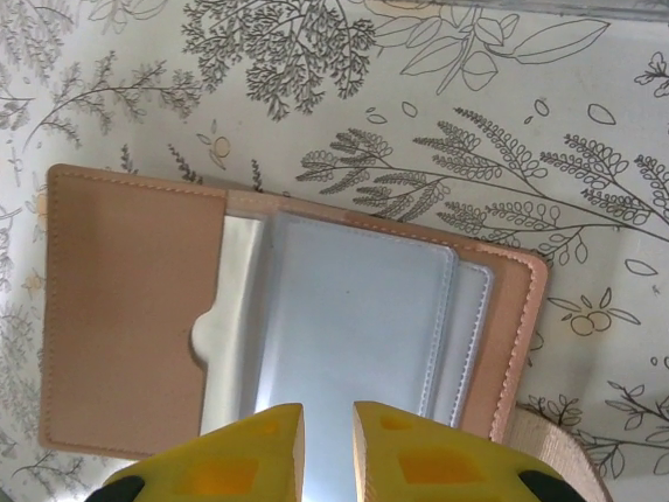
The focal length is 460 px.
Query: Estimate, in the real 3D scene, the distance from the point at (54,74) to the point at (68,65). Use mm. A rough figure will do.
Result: 12 mm
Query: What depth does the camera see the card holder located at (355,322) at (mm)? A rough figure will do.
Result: 141 mm
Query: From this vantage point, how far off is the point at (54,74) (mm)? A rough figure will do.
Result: 213 mm
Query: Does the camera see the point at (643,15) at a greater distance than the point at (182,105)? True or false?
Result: false
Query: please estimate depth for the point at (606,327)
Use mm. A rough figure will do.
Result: 111 mm
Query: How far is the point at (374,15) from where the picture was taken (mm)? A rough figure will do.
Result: 133 mm
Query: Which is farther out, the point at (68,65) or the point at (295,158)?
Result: the point at (68,65)
